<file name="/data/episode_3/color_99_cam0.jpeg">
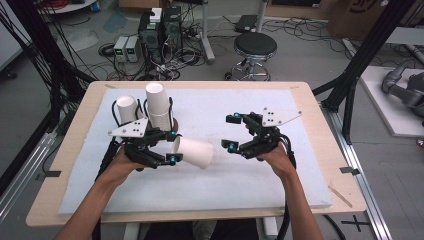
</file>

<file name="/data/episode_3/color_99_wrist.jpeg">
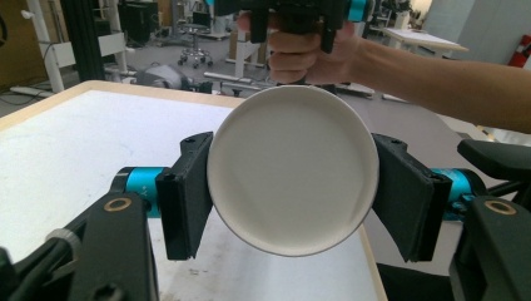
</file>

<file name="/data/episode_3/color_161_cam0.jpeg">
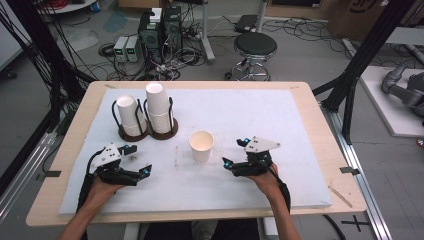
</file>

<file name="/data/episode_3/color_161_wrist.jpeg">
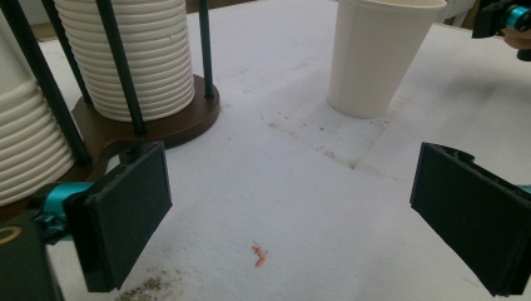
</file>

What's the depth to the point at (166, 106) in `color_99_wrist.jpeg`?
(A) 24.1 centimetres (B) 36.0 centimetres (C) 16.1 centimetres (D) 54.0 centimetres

D

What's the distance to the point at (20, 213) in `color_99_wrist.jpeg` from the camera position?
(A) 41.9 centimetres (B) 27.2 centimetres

B

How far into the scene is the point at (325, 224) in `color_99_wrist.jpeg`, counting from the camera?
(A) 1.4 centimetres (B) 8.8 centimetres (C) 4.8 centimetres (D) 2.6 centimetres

B

